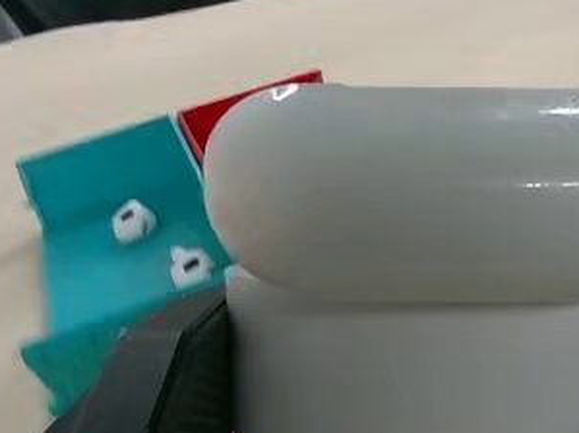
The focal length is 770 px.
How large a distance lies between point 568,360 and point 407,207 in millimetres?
26

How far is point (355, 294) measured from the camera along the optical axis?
0.268 ft

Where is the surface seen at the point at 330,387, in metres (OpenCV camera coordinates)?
(0.005, 0.019, 0.085)

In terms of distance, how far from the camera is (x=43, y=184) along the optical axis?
15.25 inches

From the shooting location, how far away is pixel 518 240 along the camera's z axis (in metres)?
0.076

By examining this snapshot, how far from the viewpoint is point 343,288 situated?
8.1 centimetres

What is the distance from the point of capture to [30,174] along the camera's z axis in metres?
0.384

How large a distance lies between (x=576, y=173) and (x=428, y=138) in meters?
0.016

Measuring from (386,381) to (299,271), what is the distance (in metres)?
0.016

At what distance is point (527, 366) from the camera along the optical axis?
0.269 ft

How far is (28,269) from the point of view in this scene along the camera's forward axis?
0.374m

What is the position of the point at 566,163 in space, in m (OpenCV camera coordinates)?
(0.028, -0.006, 0.076)

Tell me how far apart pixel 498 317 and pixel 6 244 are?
35.7 centimetres

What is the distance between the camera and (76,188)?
387 millimetres

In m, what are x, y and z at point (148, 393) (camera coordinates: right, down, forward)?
(-0.013, 0.017, 0.073)

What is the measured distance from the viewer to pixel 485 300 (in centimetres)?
8.1

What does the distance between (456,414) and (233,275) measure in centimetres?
3.1
